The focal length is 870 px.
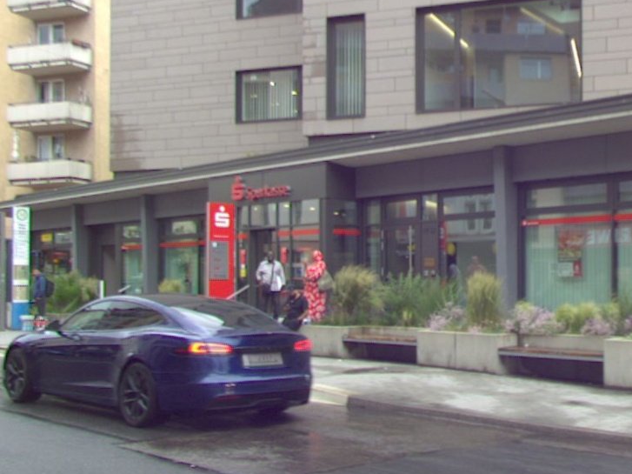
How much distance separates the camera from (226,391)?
8693mm

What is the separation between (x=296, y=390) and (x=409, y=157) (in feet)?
39.7

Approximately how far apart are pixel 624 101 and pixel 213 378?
11.0 m

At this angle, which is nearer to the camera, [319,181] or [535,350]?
[535,350]

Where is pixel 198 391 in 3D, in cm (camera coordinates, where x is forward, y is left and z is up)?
(893, 114, -150)

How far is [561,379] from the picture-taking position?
43.3 feet

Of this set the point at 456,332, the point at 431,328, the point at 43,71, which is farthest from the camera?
the point at 43,71

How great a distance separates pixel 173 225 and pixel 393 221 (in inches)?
391

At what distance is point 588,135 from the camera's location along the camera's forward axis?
16.9 metres

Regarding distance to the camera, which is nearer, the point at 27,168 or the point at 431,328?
the point at 431,328

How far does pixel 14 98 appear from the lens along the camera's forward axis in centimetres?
4683

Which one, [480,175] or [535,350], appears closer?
[535,350]

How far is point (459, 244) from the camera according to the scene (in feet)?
90.5

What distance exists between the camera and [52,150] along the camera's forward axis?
45701mm

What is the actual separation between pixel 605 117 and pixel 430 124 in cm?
739

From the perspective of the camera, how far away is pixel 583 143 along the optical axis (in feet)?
56.4

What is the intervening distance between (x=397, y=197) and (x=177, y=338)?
1279 cm

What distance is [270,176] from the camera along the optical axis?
23.8m

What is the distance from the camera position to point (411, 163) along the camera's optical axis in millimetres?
21034

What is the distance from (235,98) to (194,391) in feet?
74.4

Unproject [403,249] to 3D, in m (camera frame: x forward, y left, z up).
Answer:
(24.71, -2.54, -0.33)

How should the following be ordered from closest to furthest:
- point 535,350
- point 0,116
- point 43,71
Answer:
1. point 535,350
2. point 43,71
3. point 0,116

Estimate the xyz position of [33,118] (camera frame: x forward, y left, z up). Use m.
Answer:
(44.09, 13.10, 5.41)
